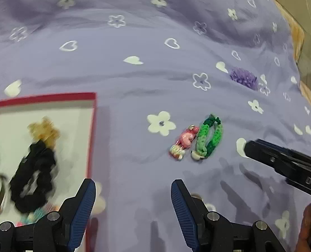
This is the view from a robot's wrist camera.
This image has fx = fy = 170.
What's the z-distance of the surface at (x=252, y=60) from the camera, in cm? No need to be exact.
52
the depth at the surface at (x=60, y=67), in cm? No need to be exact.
28
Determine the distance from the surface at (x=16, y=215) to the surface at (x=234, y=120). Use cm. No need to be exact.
37
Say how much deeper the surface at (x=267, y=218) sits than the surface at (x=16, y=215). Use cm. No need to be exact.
5
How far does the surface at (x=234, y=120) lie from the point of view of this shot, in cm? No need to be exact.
30
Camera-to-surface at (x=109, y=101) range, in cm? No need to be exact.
26
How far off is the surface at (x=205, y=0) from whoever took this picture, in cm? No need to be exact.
40
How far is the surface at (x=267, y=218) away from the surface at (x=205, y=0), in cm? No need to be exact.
55
